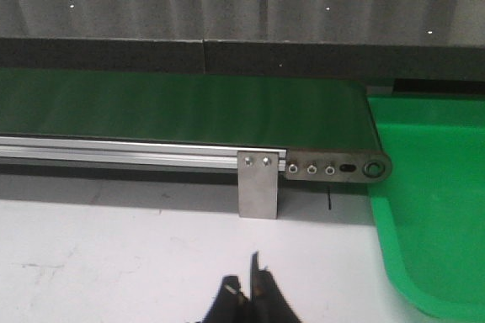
In this wrist-cam shot, is the green tray at [442, 209] on the left or the right side of the fingers? Answer: right
